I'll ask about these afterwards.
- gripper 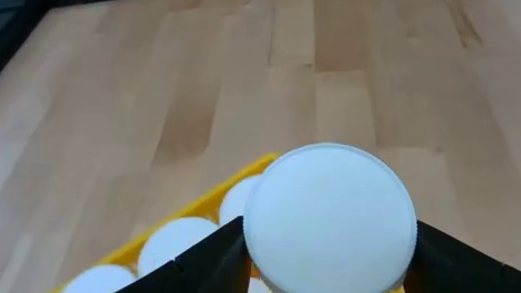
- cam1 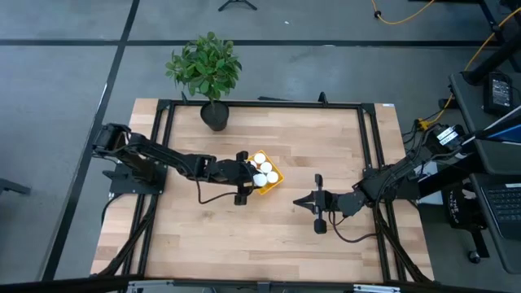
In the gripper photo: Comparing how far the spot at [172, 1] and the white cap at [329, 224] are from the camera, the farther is the spot at [172, 1].
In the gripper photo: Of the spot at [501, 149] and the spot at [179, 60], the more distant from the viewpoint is the spot at [179, 60].
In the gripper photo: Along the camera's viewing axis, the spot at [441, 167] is 25.1 cm out.
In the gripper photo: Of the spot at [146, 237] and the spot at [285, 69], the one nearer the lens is the spot at [146, 237].
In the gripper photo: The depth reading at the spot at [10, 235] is 28.6 cm.
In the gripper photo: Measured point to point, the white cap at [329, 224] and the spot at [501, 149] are 23.1 cm apart.
